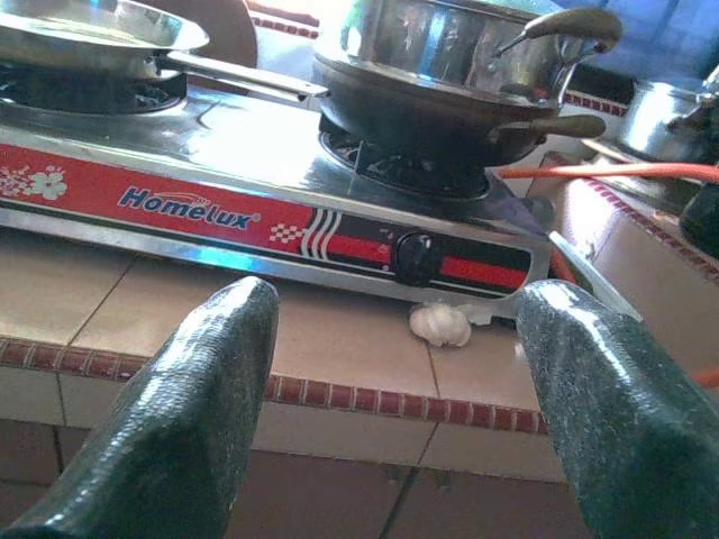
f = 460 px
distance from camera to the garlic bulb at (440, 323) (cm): 39.9
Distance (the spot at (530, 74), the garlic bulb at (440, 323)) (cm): 24.1
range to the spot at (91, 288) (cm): 37.1
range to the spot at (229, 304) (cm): 8.3
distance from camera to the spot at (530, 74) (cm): 41.3
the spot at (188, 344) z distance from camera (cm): 6.9
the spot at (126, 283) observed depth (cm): 38.3
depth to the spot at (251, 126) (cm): 53.5
